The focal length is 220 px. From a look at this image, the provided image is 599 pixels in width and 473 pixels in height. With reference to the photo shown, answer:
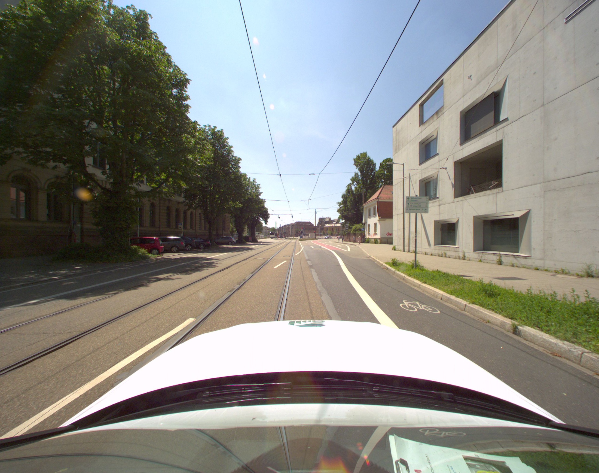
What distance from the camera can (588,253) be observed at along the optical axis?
8070 mm

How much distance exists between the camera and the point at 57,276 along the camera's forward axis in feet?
29.3

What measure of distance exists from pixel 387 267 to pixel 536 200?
22.6 ft

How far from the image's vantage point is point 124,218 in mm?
14013

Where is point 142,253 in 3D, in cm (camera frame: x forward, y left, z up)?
(1579, 1138, -128)

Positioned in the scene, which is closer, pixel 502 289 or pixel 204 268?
pixel 502 289

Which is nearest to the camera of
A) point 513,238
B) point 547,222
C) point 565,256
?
point 565,256

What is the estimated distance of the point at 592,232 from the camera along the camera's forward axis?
7.96 m

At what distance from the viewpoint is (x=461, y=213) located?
14360 millimetres

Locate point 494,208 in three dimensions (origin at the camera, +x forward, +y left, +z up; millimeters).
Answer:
(11934, -10180, 1418)

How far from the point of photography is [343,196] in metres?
63.2

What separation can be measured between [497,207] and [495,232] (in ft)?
7.74

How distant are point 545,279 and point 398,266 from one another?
503 centimetres

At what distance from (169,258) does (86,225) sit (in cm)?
974

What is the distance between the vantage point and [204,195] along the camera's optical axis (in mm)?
27531

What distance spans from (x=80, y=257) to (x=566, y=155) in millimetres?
24162

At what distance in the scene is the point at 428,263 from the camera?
12.7m

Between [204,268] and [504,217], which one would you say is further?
[504,217]

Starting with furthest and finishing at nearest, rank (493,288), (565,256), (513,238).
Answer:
1. (513,238)
2. (565,256)
3. (493,288)

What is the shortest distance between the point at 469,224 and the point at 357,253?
31.6 feet

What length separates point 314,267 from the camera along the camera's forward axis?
1101cm

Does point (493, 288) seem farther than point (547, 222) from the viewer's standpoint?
No

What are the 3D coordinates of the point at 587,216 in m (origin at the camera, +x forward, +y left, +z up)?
(8.11, -10.26, 0.66)
